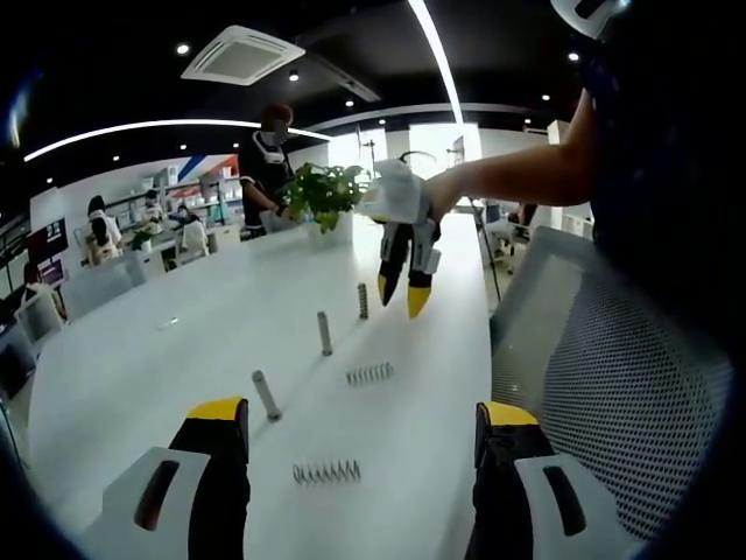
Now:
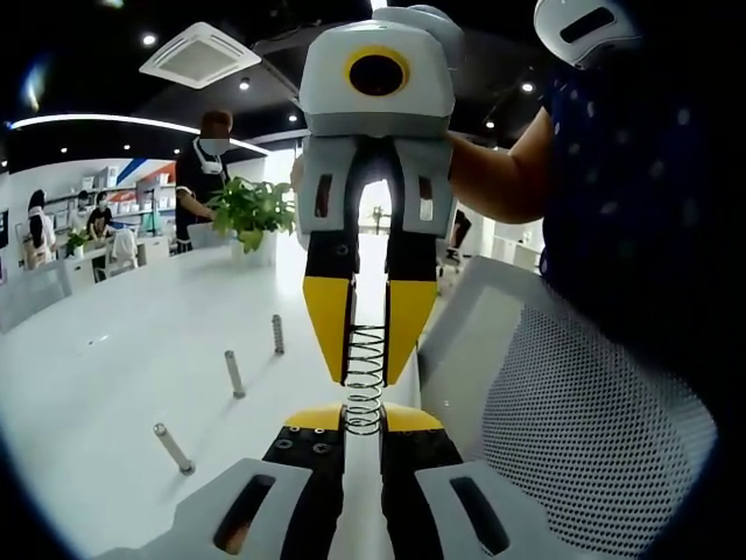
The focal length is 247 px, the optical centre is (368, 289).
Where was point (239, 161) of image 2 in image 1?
[301, 149]
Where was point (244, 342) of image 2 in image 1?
[329, 308]
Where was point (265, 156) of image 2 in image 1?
[327, 142]
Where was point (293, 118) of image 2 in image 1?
[350, 103]
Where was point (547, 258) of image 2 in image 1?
[597, 230]
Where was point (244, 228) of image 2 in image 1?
[319, 210]
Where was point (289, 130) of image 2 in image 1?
[348, 114]
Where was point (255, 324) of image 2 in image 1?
[337, 294]
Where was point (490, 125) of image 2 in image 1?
[545, 97]
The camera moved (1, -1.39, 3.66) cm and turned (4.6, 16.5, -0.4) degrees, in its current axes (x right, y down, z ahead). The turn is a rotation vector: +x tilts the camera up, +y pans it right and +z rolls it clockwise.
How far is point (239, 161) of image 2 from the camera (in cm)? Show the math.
In image 1: (301, 149)
Lens distortion: too large to triangulate
Estimated depth ≈ 470.0 cm
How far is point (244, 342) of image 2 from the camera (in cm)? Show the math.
In image 1: (329, 308)
Lens distortion: too large to triangulate
Estimated depth ≈ 35.0 cm
